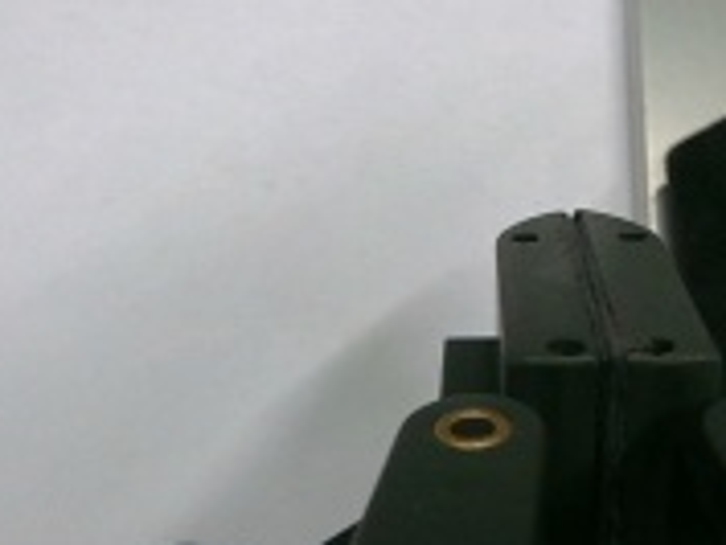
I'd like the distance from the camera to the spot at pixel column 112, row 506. 11.5 centimetres.
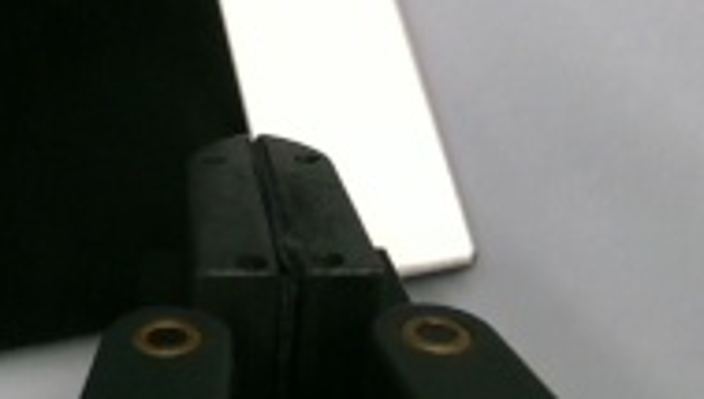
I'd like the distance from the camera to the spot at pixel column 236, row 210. 8.6 centimetres.
